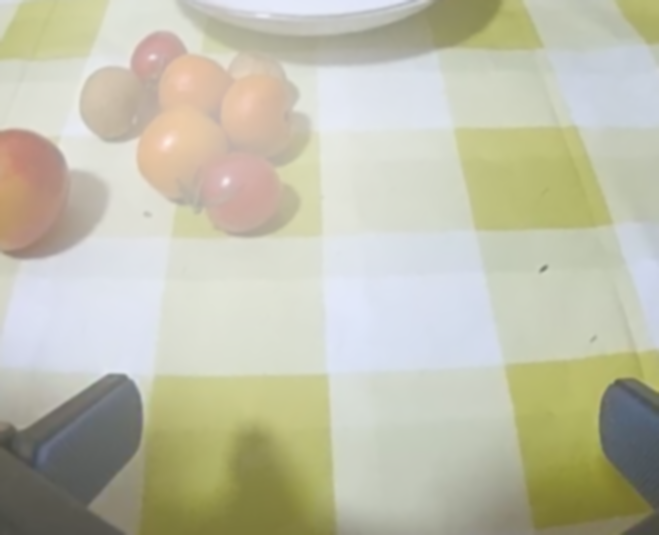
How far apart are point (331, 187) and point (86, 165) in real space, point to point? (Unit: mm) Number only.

103

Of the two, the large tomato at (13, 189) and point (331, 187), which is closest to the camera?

large tomato at (13, 189)

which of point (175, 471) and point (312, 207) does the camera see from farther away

point (312, 207)

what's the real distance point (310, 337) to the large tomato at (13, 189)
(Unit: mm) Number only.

115

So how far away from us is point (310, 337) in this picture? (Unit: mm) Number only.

233

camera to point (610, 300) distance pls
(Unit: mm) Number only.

241

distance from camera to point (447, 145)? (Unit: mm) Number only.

290

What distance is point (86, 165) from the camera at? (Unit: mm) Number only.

280

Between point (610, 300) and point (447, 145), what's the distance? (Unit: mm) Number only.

96

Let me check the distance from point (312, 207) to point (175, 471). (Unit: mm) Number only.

115

